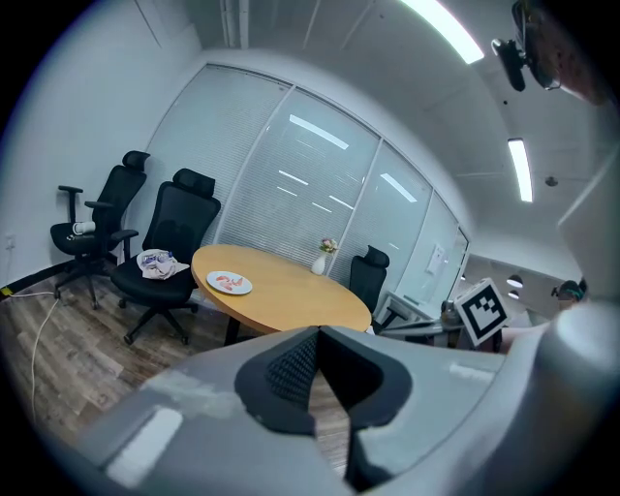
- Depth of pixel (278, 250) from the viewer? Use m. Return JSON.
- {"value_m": 1.258}
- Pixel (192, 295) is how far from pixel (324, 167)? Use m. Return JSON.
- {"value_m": 1.746}
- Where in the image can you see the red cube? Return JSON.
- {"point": null}
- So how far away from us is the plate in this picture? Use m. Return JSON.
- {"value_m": 0.441}
